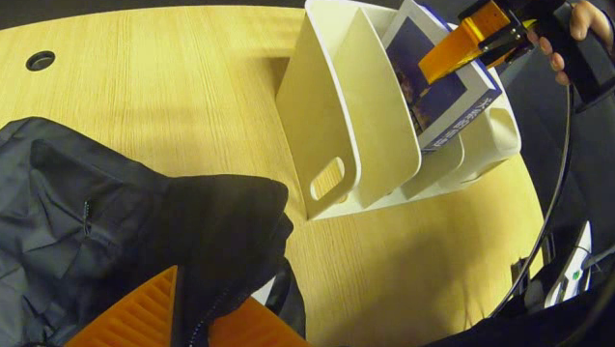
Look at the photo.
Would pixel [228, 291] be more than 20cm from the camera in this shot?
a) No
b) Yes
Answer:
a
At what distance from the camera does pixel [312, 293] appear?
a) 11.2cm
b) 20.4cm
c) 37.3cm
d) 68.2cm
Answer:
c
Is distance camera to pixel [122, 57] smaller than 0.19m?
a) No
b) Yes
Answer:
a
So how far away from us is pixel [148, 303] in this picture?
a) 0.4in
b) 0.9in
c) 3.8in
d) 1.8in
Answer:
c
